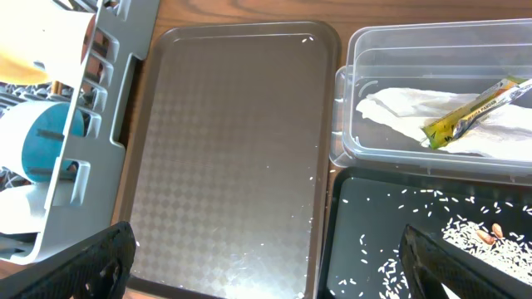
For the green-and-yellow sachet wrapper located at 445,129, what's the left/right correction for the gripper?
From here, 0.20 meters to the right.
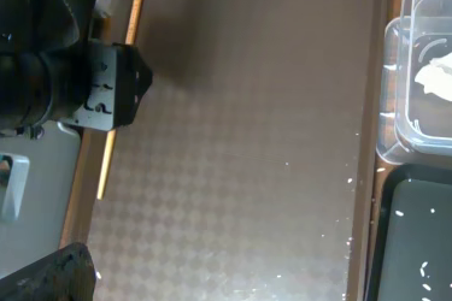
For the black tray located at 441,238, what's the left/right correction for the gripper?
From here, 0.13 meters to the right.
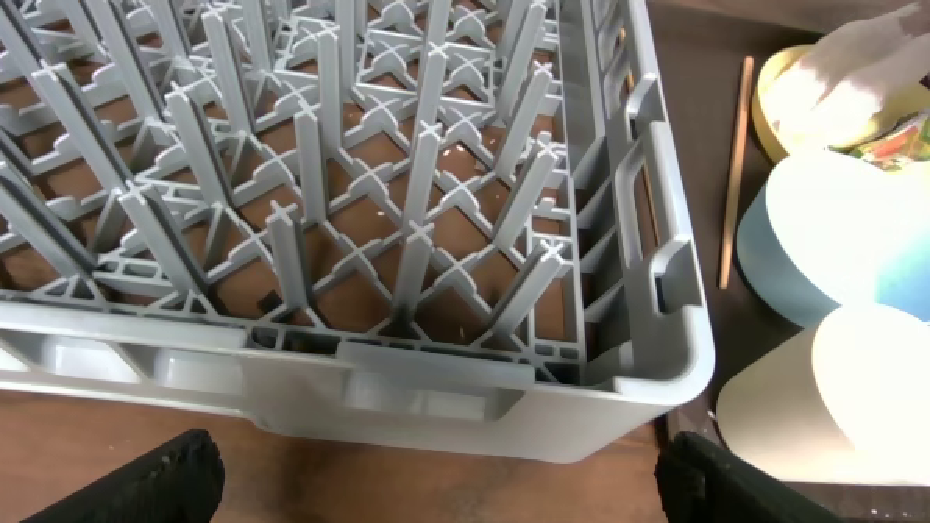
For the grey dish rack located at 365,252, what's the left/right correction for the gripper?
From here, 0.04 meters to the left.
